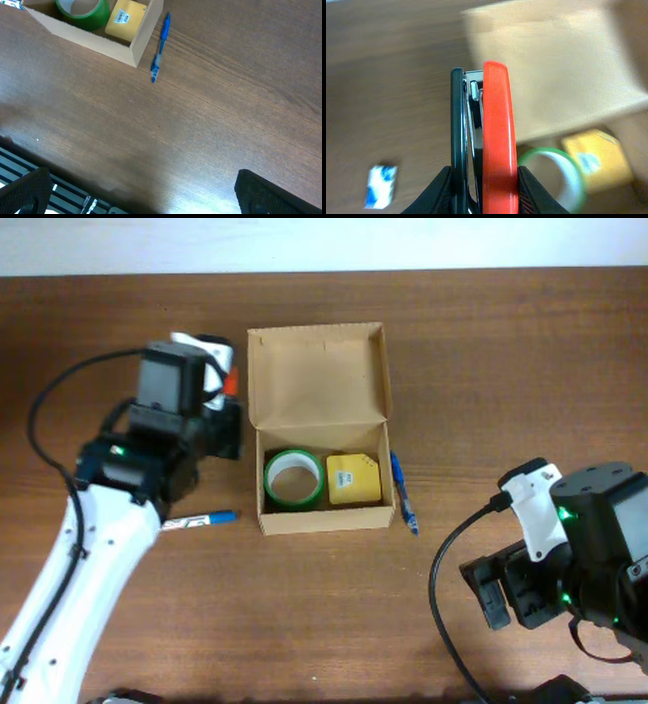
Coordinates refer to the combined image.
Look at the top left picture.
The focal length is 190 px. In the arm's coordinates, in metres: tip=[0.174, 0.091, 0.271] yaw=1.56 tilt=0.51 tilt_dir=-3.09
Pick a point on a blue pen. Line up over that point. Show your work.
Blue pen: pixel (164, 31)
Where the gripper would land: (149, 135)
Gap right in the picture ≈ 0.028 m
Gap up in the picture ≈ 0.207 m
Picture right, in the arm's axes = (cos(yaw), sin(yaw)) = (cos(1.56), sin(1.56)) = (0.011, 1.000)
Picture up, in the arm's axes = (-sin(yaw), cos(yaw)) = (-1.000, 0.011)
Move = gap right · picture right + gap up · picture up = 0.028 · (0.011, 1.000) + 0.207 · (-1.000, 0.011) = (-0.207, 0.030) m
Goal = tip + move = (0.174, 0.091) + (-0.207, 0.030) = (-0.033, 0.121) m
Length of the move = √((-0.207)² + 0.030²) = 0.209 m
Lined up before the move (within 0.02 m)? 0.209 ≥ 0.02, so no
